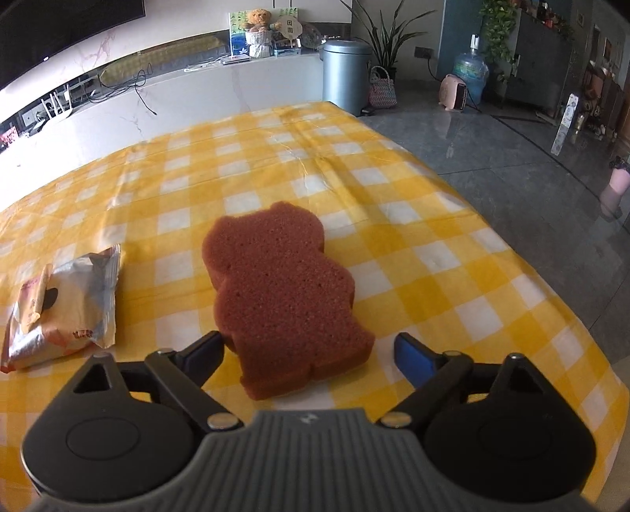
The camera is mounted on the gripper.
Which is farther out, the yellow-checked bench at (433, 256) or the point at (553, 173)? The point at (553, 173).
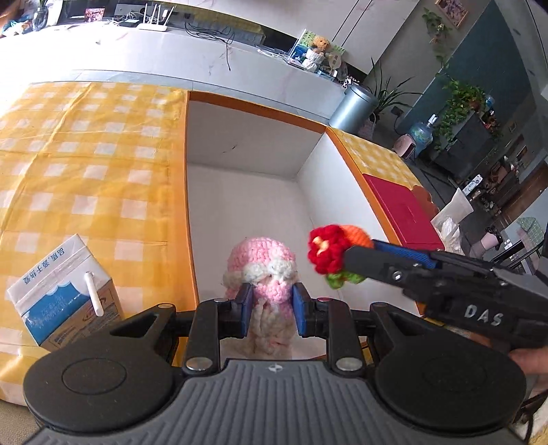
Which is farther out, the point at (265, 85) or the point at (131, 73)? The point at (265, 85).
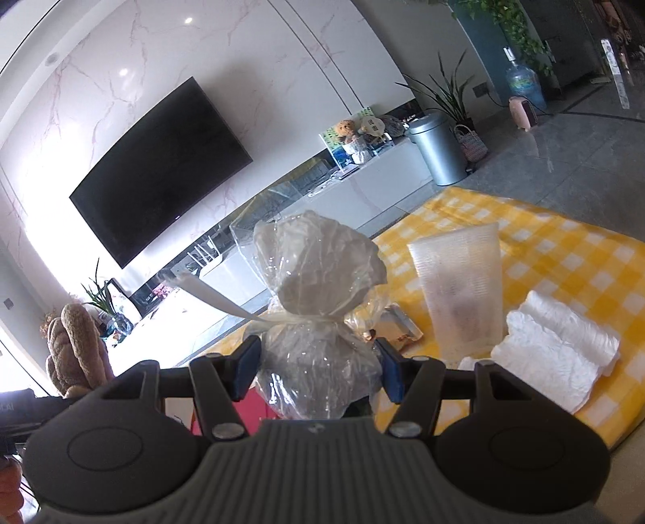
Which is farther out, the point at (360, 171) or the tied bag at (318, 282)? The point at (360, 171).
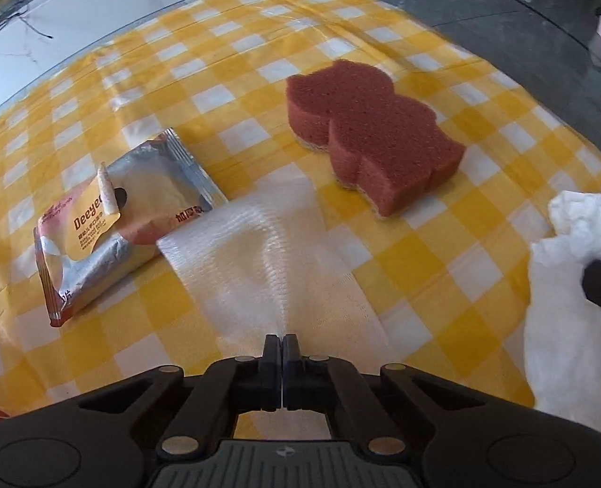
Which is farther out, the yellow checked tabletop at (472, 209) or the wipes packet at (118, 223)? The yellow checked tabletop.
